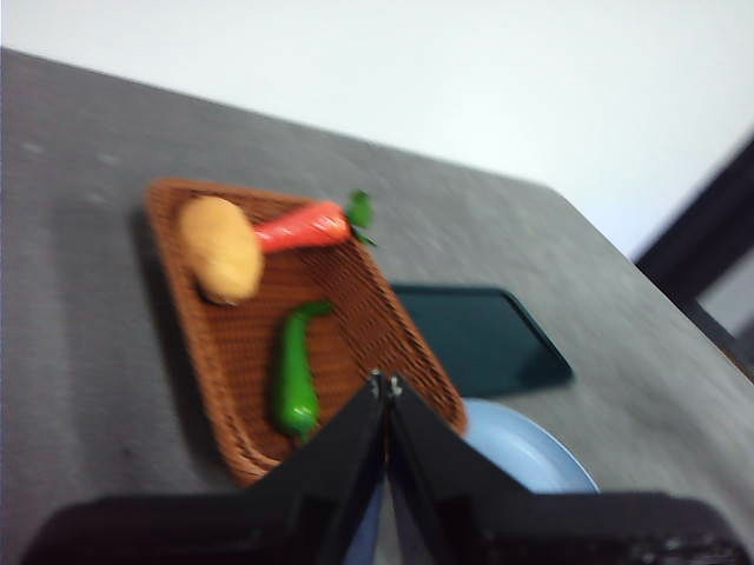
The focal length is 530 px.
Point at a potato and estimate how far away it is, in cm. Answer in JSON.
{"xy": [220, 241], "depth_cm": 40.6}
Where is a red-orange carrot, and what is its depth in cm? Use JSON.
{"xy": [318, 224], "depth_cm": 49.9}
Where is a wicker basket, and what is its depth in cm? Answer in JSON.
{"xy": [370, 332], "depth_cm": 47.1}
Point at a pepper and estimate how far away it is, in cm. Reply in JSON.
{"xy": [295, 397], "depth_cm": 36.9}
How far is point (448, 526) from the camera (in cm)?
6.6
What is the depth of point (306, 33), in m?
0.726
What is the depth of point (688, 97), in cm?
120.4
